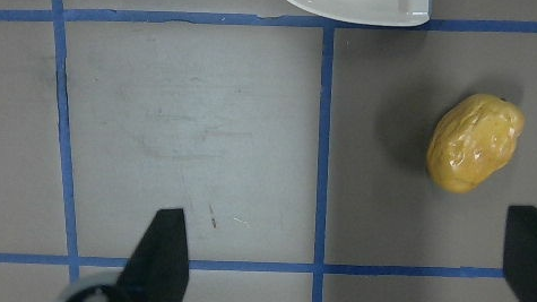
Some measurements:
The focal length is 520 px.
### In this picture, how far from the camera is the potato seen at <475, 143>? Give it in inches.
About 17.4 in from the camera.

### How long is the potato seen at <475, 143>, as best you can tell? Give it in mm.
Roughly 95 mm.

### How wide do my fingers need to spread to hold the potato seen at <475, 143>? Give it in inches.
My estimate is 2.5 in.

